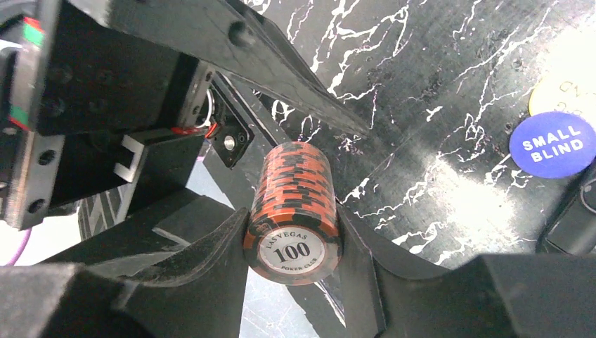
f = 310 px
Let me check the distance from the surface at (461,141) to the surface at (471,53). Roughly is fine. 7 cm.
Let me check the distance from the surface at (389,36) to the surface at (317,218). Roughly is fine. 23 cm.
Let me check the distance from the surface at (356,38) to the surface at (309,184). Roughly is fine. 22 cm.
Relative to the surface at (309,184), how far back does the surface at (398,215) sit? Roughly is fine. 16 cm.
